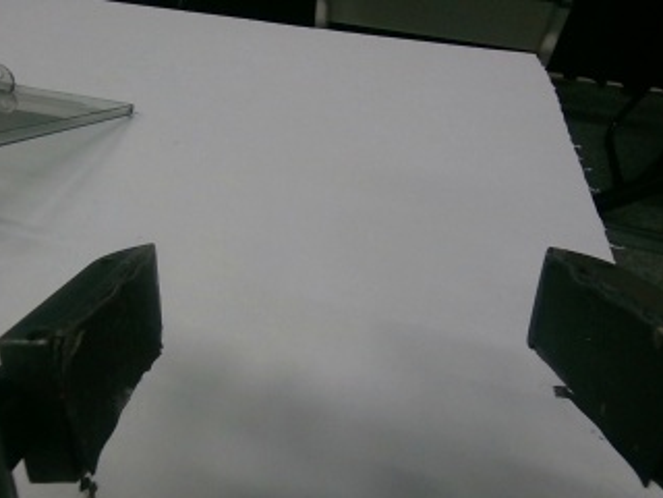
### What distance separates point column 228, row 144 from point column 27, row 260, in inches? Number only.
4.4

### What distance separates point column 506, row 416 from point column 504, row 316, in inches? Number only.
1.6

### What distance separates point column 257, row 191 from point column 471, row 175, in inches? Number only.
4.3

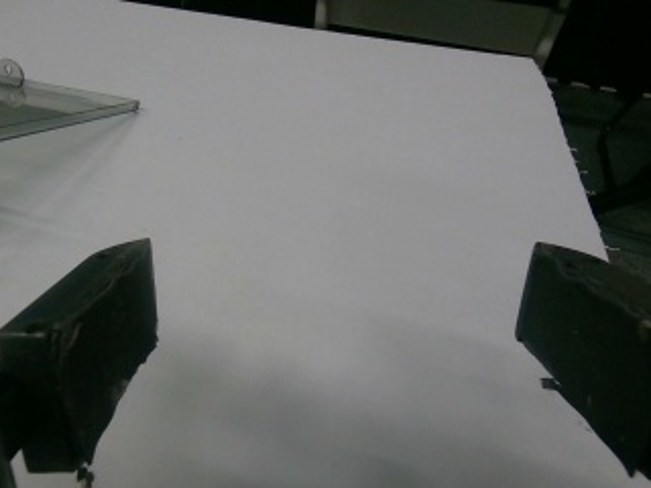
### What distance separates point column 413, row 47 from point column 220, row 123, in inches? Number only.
7.9

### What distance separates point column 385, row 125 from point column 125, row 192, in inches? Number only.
6.0

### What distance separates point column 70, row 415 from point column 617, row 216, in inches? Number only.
60.7

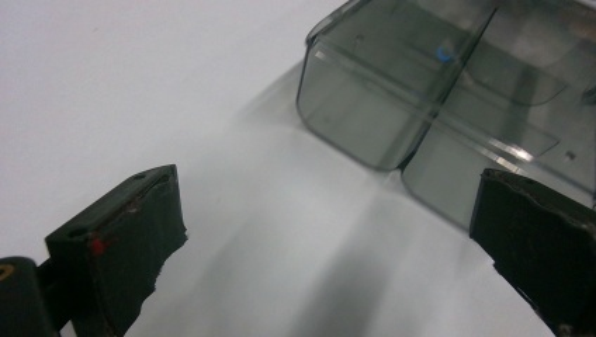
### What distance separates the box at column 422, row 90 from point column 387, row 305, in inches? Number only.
5.2

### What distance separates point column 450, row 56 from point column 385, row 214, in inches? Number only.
5.7

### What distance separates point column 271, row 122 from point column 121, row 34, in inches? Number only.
4.1

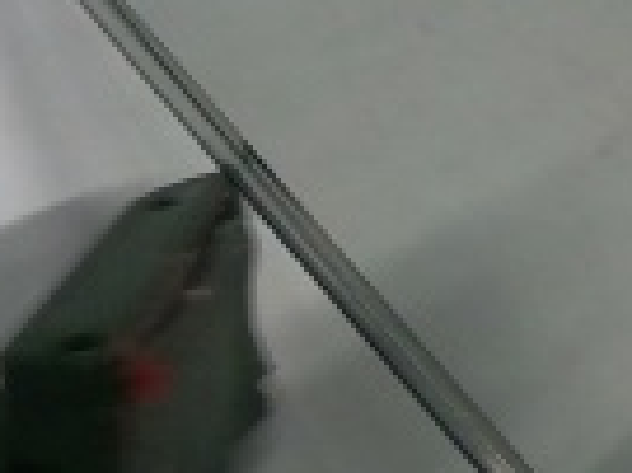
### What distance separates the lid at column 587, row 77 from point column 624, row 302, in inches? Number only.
1.4

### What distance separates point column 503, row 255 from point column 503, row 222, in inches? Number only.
0.2

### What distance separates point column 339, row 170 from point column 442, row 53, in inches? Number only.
1.0

